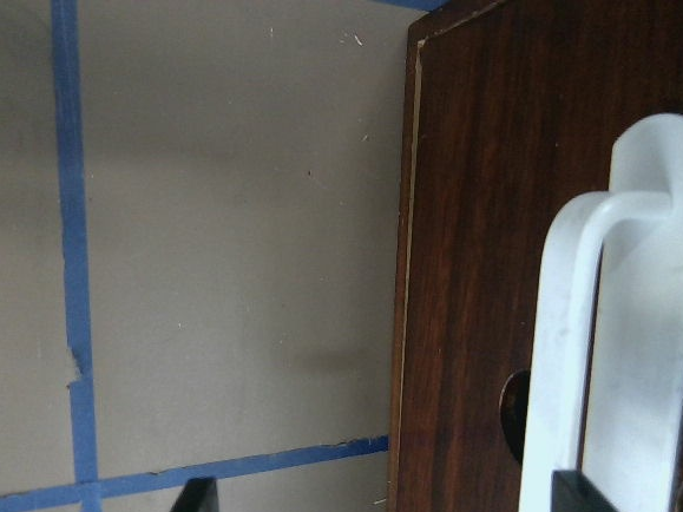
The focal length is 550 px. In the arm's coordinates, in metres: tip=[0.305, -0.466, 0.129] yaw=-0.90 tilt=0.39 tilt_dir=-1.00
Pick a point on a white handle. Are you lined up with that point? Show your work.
White handle: at (647, 223)
Going straight down, the gripper lands at: (266, 366)
Offset right in the image ≈ 0.066 m
Offset up in the image ≈ 0.075 m
Image right, in the arm's axes = (cos(yaw), sin(yaw)) = (cos(-0.90), sin(-0.90)) = (0.622, -0.783)
Image up, in the arm's axes = (-sin(yaw), cos(yaw)) = (0.783, 0.622)
Move = offset right · image right + offset up · image up = 0.066 · (0.622, -0.783) + 0.075 · (0.783, 0.622) = (0.100, -0.005) m
New position = tip + move = (0.305, -0.466) + (0.100, -0.005) = (0.405, -0.471) m
Distance to move = √(0.100² + (-0.005)²) = 0.100 m
Lined up (within 0.02 m)? 0.100 ≥ 0.02, so no
